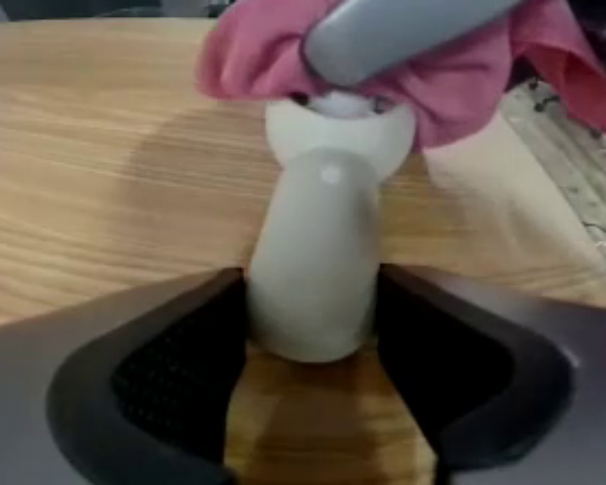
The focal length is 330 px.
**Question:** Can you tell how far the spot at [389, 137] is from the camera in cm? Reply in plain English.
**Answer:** Along the camera's viewing axis, the spot at [389, 137] is 13.7 cm out.

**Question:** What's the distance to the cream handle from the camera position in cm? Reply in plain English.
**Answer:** The distance from the camera to the cream handle is 10.9 cm.

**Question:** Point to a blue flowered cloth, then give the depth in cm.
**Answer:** I can't answer that: there isn't a blue flowered cloth in the photo.

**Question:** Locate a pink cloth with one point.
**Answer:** [446, 82]

